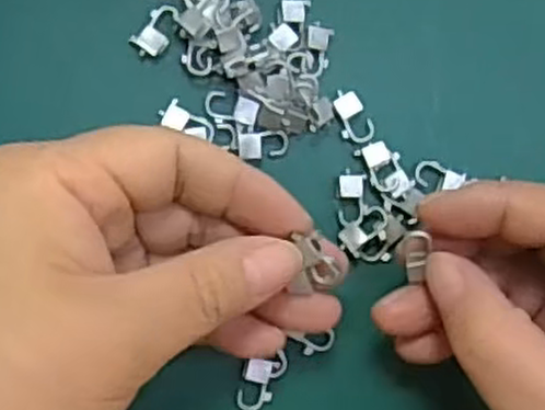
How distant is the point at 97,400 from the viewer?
0.606 ft

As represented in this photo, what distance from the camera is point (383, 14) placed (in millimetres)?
266

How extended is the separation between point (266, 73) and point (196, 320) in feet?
0.29

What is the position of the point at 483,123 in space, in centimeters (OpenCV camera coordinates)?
(7.0, -2.7, 27.0)

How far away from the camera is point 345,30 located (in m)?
0.26

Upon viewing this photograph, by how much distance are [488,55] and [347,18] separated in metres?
0.05

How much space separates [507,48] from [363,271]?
0.09 metres

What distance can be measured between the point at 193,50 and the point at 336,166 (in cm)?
5.7

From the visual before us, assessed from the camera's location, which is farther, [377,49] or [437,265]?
[377,49]

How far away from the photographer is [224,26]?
0.25 m

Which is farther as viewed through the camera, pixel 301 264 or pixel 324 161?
pixel 324 161

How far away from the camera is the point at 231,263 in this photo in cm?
20.8

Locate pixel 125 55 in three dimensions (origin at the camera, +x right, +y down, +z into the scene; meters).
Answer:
(-0.045, -0.046, 0.254)

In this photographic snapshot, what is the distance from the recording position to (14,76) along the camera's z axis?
0.25m

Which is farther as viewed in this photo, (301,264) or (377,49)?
(377,49)

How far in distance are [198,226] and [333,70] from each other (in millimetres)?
72

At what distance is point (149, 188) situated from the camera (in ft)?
0.68

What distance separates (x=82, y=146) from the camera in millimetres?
200

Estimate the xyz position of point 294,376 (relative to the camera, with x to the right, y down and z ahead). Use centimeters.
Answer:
(0.7, 5.3, 26.0)

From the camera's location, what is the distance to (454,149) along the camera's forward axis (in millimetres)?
267

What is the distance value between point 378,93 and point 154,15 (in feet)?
0.24
